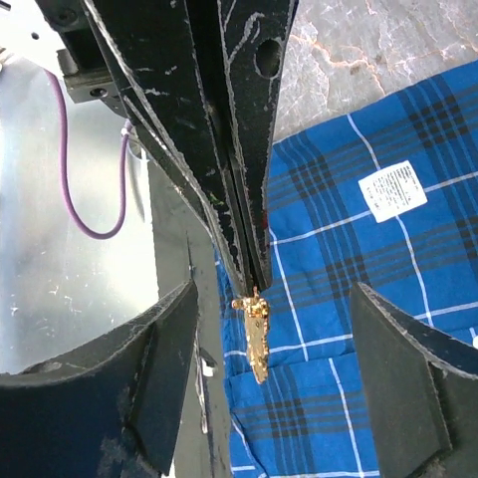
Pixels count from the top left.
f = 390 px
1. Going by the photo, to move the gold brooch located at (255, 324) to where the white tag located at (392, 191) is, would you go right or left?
Right.
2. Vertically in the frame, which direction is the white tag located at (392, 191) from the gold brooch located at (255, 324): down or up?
Up.
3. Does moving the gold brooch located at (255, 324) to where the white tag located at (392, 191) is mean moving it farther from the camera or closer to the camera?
Farther.
